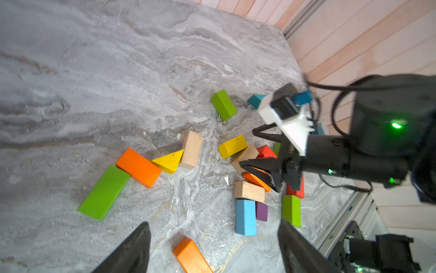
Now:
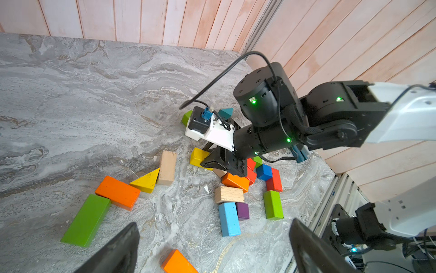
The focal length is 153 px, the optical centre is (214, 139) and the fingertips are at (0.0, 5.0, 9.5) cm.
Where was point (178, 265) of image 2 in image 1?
[190, 254]
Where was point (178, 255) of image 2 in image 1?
[191, 245]
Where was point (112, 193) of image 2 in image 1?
[133, 168]
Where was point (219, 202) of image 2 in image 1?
[238, 197]
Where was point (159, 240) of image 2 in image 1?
[173, 224]
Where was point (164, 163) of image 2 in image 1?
[188, 145]
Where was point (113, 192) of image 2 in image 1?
[134, 167]
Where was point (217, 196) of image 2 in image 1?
[237, 190]
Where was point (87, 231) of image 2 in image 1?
[105, 205]
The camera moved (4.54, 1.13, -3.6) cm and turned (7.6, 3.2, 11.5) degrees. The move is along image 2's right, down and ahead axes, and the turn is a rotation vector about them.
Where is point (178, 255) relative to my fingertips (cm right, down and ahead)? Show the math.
Same point in image 1: (191, 245)
Lens distortion: small
Without the rotation = (191, 245) rotated by (-7.6, -3.2, -11.5) degrees = (206, 283)
Shift in x = 206 - 178 = 28 px
Pixels from centre = 206 - 214 = -8 px
Depth = (focal length × move right - pixels from centre × move ahead) / shift = (153 × 4.54 - (-8) × (-3.6)) / 28 = (694.62 - 28.8) / 28 = 665.82 / 28 = 23.8 cm
Right of the camera ≈ -5.5 cm
Down from the camera ≈ 16.9 cm
From the fingertips = (right, down, depth) - fingertips = (-5.5, 16.9, 23.8) - (0.0, 5.0, 9.5) = (-5.5, 11.9, 14.3) cm
Between the fingers? no
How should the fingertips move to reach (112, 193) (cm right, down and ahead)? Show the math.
Same point in image 1: (133, 168)
Lens distortion: small
Without the rotation = (133, 168) rotated by (-7.6, -3.2, -11.5) degrees = (128, 209)
Shift in x = 128 - 112 = 16 px
Pixels from centre = 128 - 214 = -86 px
Depth = (focal length × move right - pixels from centre × move ahead) / shift = (153 × 4.54 - (-86) × (-3.6)) / 16 = (694.62 - 309.6) / 16 = 385.02 / 16 = 24.1 cm
Right of the camera ≈ -16.0 cm
Down from the camera ≈ 7.9 cm
From the fingertips = (right, down, depth) - fingertips = (-16.0, 7.9, 24.1) - (0.0, 5.0, 9.5) = (-16.0, 2.9, 14.6) cm
Between the fingers? no
